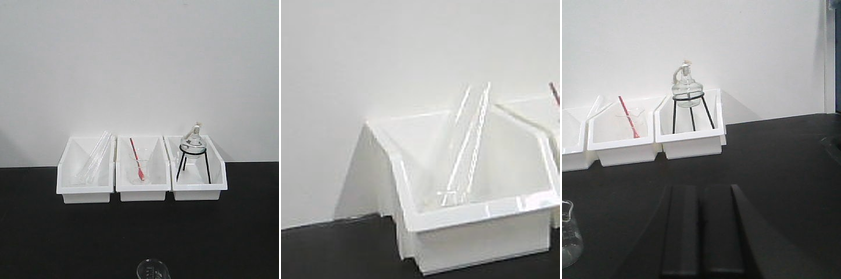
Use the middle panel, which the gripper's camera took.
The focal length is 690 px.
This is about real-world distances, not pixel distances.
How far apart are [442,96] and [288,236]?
239 mm

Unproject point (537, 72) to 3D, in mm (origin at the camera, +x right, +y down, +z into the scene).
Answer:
(145, -82, 850)

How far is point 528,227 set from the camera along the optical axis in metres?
0.649

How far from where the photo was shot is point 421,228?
60.7 cm

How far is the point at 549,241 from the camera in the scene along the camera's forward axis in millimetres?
661

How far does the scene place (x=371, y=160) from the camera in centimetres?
82.0

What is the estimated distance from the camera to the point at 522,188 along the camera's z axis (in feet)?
2.281

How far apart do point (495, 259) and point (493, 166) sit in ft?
0.500

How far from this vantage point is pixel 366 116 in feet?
2.673

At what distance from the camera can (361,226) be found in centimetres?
79.5

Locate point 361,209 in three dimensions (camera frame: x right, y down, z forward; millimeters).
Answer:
(-69, 84, 835)

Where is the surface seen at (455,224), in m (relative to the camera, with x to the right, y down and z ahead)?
(0.031, 0.076, 0.613)

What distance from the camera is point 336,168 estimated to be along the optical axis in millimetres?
820

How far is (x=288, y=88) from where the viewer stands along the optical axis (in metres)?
0.790
